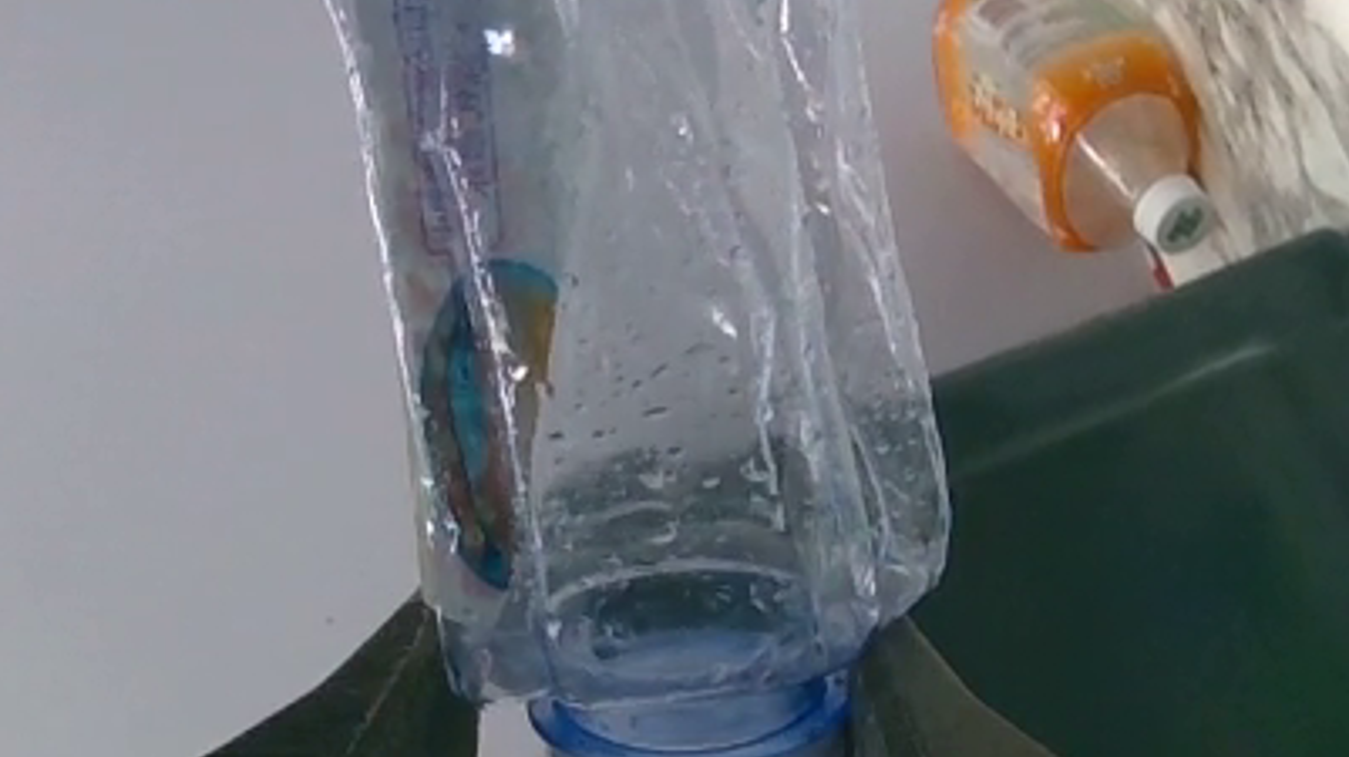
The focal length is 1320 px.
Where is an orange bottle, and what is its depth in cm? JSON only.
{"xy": [1064, 89], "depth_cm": 58.2}
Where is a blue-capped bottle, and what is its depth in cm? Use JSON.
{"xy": [684, 492], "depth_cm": 10.9}
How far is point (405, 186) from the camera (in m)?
0.107
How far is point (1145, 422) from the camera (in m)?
0.479
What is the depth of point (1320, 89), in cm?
49.4
